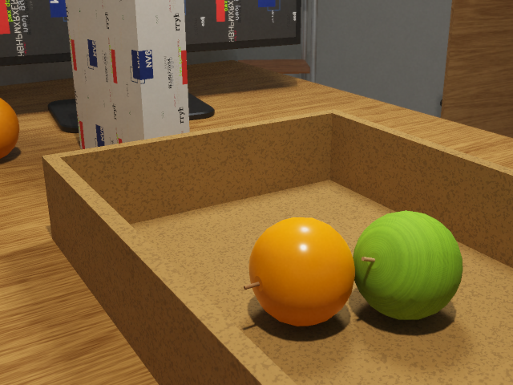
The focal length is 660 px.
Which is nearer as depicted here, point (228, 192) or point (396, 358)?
point (396, 358)

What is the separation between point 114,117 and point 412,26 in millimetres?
3138

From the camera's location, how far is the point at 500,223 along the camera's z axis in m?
0.510

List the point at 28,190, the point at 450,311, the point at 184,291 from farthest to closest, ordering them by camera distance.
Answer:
the point at 28,190, the point at 450,311, the point at 184,291

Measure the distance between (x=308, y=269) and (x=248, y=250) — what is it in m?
0.148

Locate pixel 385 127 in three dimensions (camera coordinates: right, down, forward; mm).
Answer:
(120, -60, 616)

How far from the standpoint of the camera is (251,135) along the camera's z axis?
0.627 meters

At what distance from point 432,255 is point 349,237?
6.31 inches

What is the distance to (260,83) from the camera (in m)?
1.177

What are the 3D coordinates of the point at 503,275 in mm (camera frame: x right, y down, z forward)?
(186, 63, 497)

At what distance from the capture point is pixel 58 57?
0.911m

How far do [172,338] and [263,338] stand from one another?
0.298 feet

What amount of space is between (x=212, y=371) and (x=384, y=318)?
17.2cm

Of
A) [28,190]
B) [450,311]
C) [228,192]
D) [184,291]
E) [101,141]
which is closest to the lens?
[184,291]

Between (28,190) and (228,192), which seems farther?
(28,190)

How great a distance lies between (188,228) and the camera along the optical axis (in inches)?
22.86

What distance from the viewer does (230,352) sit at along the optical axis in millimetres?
284

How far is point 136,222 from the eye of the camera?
1.944 feet

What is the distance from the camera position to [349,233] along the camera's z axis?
0.568m

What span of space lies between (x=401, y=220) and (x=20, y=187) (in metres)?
0.432

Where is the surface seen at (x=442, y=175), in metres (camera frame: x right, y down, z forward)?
(0.156, -0.014, 0.554)

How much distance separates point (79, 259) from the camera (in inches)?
19.45

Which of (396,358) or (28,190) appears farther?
(28,190)
